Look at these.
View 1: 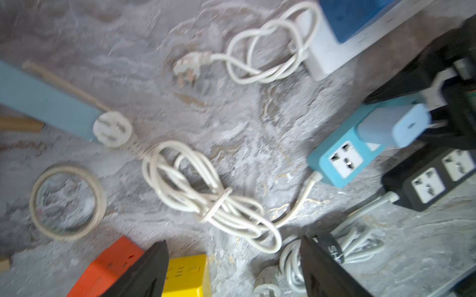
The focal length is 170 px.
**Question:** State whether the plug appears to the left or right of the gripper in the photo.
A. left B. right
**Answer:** A. left

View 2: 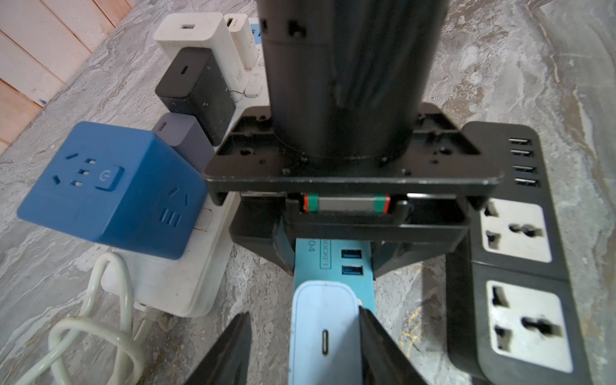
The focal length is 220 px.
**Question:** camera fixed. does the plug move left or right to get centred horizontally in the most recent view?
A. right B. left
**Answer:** A. right

